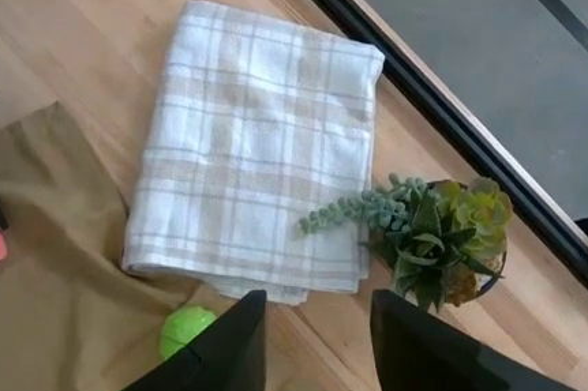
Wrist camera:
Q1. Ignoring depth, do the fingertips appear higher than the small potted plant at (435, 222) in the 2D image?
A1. No.

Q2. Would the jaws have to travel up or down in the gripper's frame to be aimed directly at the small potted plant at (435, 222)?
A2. Move the gripper down.

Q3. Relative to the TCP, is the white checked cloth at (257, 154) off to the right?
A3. No

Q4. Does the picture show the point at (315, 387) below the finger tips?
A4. Yes.

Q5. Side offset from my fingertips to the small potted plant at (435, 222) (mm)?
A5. Probably 104 millimeters to the right.

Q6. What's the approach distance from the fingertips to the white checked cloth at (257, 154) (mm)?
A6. Close to 291 millimeters.

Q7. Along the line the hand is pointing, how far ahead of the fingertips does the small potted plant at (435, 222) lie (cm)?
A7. Approximately 21.4 centimeters.

